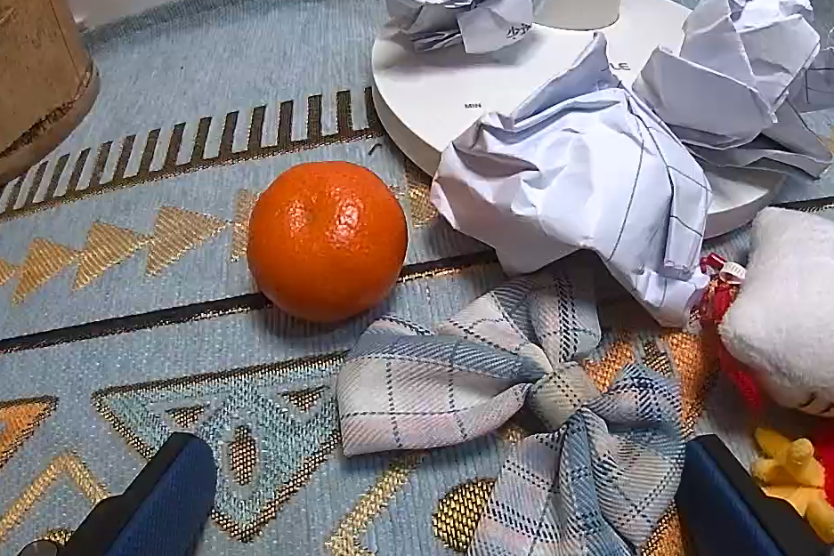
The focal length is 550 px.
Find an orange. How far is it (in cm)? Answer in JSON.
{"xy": [327, 240], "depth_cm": 15.2}
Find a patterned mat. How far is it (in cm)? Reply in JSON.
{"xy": [2, 329], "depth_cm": 17.4}
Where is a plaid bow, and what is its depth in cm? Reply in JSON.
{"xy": [509, 400], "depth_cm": 14.6}
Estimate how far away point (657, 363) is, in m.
0.167
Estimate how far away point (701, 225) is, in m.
0.160
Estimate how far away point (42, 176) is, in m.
0.229
